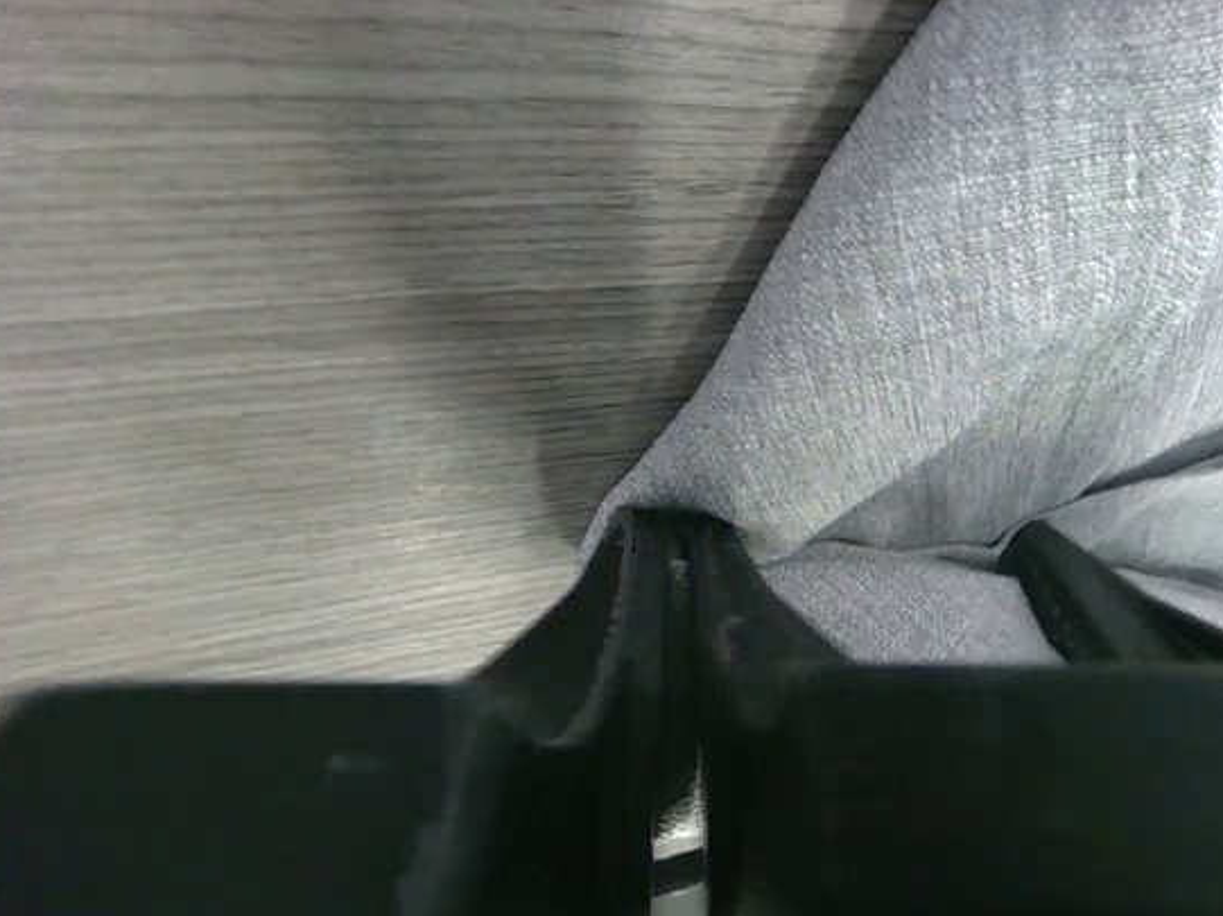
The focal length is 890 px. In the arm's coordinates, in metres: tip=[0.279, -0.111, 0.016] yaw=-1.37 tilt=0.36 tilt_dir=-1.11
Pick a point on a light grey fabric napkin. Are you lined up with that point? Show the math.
Light grey fabric napkin: pixel (1088, 286)
Going straight down, the gripper lands at: (668, 507)
Gap right in the image: about 0.067 m
Gap up in the image: about 0.036 m
Image right, in the arm's axes = (cos(yaw), sin(yaw)) = (cos(-1.37), sin(-1.37)) = (0.199, -0.980)
Image up, in the arm's axes = (-sin(yaw), cos(yaw)) = (0.980, 0.199)
Move = gap right * image right + gap up * image up = 0.067 * (0.199, -0.980) + 0.036 * (0.980, 0.199) = (0.049, -0.058) m
Goal = tip + move = (0.279, -0.111) + (0.049, -0.058) = (0.328, -0.169) m
Distance to move = sqrt(0.049^2 + (-0.058)^2) = 0.076 m
Lined up (within 0.02 m)? 0.076 >= 0.02, so no
